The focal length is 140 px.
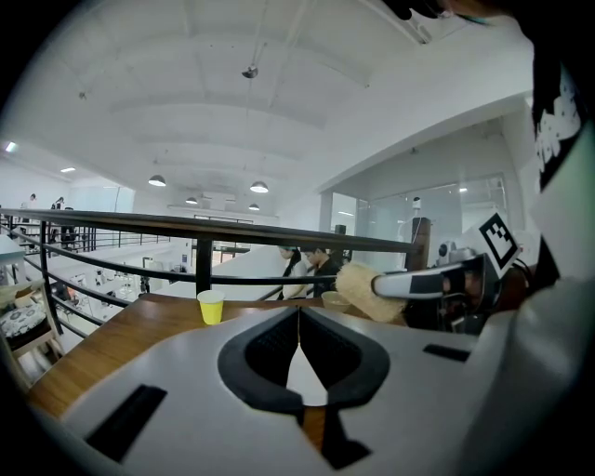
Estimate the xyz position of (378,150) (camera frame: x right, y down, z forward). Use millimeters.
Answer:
(1063, -1134, 1494)

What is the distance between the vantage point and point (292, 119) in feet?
8.555

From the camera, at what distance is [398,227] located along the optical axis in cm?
305.6

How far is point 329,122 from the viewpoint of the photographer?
255.8 cm

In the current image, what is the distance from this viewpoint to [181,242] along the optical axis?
4.826 m

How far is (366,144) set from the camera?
168.5cm

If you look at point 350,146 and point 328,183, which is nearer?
point 350,146

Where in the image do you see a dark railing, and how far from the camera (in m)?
(185,229), 0.454 m

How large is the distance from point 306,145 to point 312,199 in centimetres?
150.9

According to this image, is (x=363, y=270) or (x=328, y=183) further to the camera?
(x=328, y=183)

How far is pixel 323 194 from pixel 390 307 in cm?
352.4

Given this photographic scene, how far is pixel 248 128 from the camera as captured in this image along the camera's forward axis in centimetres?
283.8

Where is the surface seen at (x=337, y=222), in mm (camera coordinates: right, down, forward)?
(1142, -426, 3861)

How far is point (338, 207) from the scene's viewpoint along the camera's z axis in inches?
150.72

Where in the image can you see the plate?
(301,371)

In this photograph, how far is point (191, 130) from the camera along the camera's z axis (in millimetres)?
2557

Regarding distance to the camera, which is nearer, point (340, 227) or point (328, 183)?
point (340, 227)

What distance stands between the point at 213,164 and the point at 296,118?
3.018 meters

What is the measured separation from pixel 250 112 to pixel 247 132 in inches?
25.17
